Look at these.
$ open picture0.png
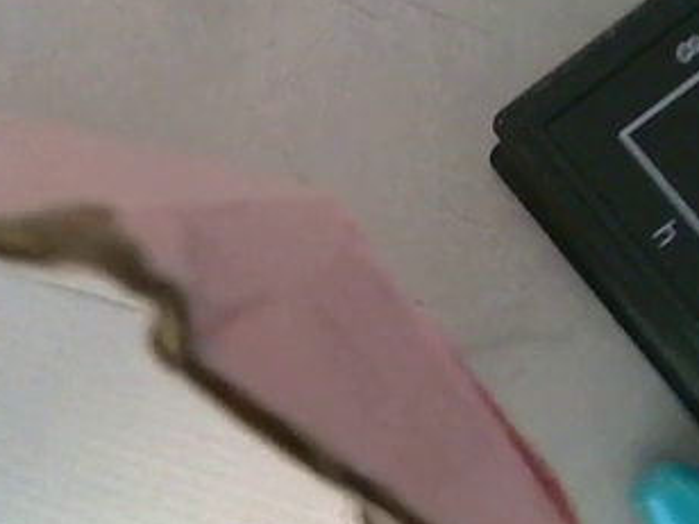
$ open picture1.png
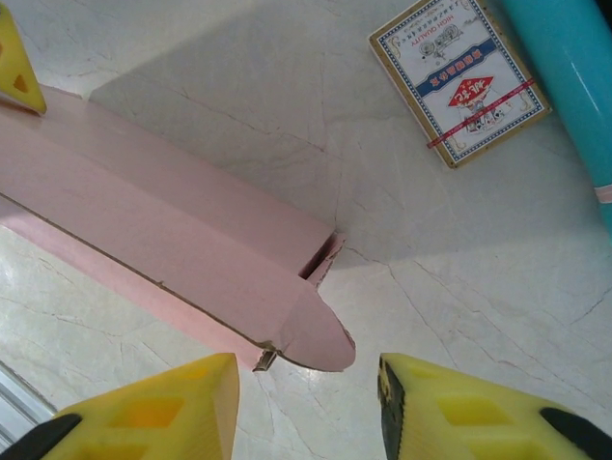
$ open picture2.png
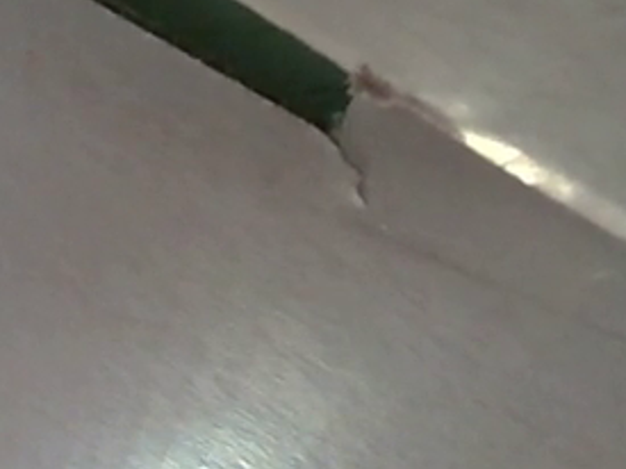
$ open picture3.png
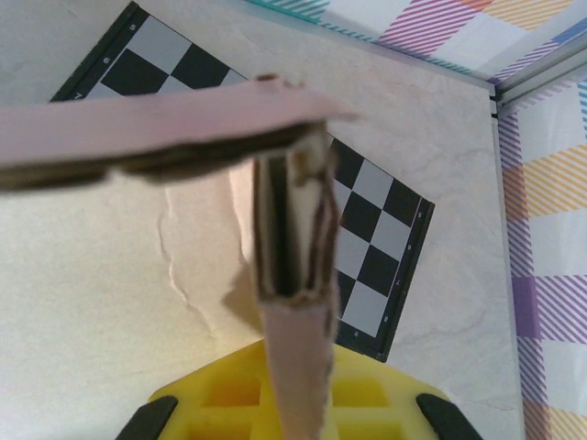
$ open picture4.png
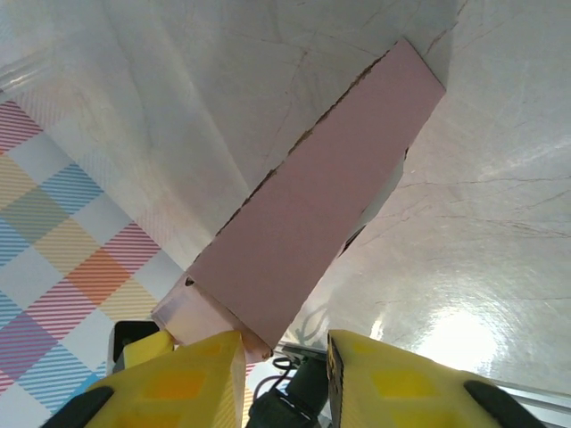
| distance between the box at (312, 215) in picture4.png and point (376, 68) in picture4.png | 0.068m |
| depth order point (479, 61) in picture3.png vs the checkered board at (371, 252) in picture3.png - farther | point (479, 61) in picture3.png |
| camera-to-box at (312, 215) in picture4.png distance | 0.105m |
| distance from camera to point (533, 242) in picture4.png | 0.173m |
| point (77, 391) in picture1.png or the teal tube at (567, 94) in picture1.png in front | the teal tube at (567, 94) in picture1.png |
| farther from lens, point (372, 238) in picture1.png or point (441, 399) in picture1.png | point (372, 238) in picture1.png |
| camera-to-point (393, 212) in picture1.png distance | 0.234m |
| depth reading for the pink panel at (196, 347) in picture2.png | 0.099m |
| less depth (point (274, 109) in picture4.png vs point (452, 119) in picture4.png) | point (452, 119) in picture4.png |
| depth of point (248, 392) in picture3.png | 0.072m |
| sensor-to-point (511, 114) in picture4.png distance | 0.140m |
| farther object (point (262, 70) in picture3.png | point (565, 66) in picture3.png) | point (565, 66) in picture3.png |
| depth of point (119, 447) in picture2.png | 0.126m |
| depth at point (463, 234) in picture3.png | 0.464m |
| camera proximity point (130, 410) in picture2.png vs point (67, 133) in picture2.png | point (67, 133) in picture2.png |
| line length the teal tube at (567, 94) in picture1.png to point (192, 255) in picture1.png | 0.197m |
